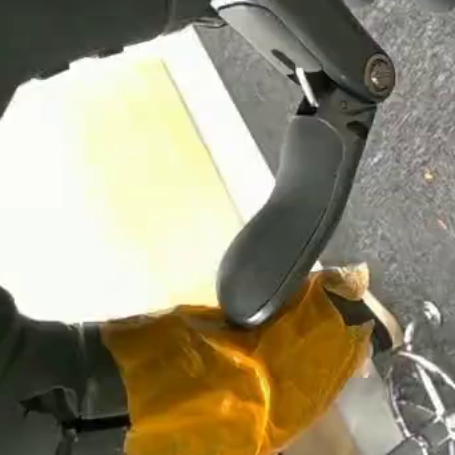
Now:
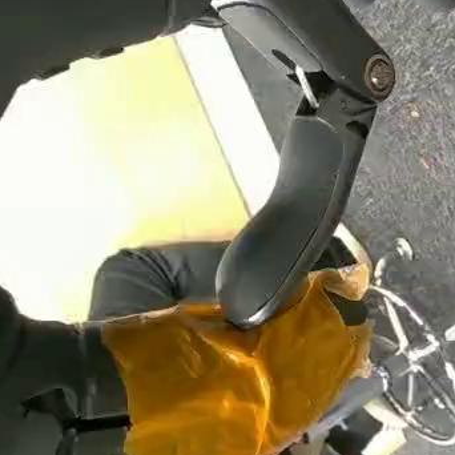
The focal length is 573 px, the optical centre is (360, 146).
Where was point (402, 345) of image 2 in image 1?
[439, 412]
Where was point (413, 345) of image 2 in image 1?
[449, 411]
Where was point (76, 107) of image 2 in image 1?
[106, 197]
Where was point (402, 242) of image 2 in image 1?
[429, 306]
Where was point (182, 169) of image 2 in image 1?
[210, 250]
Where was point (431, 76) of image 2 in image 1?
[440, 138]
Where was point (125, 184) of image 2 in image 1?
[156, 268]
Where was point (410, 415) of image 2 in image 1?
out of view
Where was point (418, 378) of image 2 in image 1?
out of view
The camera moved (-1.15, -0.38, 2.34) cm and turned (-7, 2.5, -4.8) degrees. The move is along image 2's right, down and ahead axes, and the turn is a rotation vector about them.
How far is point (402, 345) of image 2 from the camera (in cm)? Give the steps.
Match in image 1: (439, 412)
Lens distortion: small
Without the rotation = (439, 412) rotated by (7, -2.5, 4.8) degrees = (392, 335)
Parallax in x = 392 - 402 = -10 px
Pixels from centre = 392 - 360 = 32 px
Depth = (focal length * move right - pixels from centre * move ahead) / parallax = (573 * (-1.15) - 32 * 2.34) / (-10) = (-658.95 - 74.88) / (-10) = -733.83 / (-10) = 73.4 cm
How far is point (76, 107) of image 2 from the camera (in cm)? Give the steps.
Match in image 1: (106, 197)
Lens distortion: small
Without the rotation = (106, 197) rotated by (7, -2.5, 4.8) degrees = (75, 104)
Parallax in y = 104 - 107 = -3 px, too small to triangulate
Estimated depth: about 84.8 cm
